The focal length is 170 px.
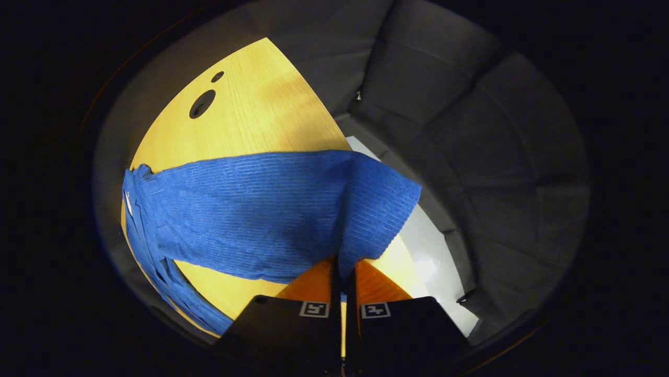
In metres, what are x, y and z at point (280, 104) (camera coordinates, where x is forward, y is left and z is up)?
(0.144, 0.058, 0.103)

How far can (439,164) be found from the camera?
0.567m

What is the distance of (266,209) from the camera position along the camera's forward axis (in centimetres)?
14.0

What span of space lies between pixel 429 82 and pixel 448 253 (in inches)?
38.35

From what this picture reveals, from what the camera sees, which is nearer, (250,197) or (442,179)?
(250,197)

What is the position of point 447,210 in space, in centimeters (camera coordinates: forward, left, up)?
(64.6, -51.2, -9.1)

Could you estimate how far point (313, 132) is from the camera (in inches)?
5.63

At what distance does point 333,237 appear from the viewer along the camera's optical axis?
0.132m

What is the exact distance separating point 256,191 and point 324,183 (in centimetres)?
6.5

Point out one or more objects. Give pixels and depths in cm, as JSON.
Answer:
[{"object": "sleeve", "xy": [261, 210], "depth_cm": 14.1}]

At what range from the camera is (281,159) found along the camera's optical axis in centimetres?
14.0

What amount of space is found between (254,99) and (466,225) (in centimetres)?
86.9

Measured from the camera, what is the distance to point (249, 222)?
14.0 centimetres

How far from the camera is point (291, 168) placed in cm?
13.9

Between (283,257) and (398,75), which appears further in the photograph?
(398,75)

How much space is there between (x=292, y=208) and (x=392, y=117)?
636 mm

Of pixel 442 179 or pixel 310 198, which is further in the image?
pixel 442 179

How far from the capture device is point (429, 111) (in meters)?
0.450
